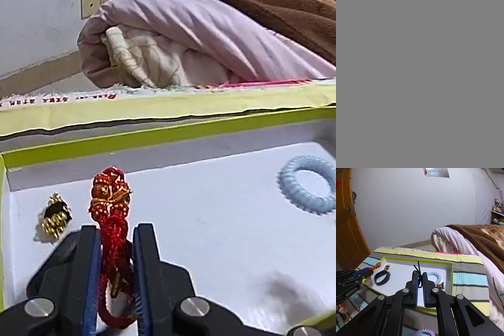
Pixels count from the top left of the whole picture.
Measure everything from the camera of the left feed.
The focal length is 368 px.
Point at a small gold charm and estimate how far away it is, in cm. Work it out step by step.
Pixel: (55, 217)
Opposite edges: (46, 236), (64, 201)
Apparent size = √((64 - 46)² + (236 - 201)²) = 39 px
Physical size ≈ 2.4 cm
Depth = focal length · physical size / apparent size = 368 · 2.4 / 39 = 22.6 cm
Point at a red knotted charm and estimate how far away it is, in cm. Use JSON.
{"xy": [113, 208], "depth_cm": 13.9}
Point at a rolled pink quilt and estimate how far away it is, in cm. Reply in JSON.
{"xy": [180, 47], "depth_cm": 56.1}
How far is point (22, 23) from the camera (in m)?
1.190
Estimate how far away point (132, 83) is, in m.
0.594
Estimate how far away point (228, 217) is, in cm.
22.6
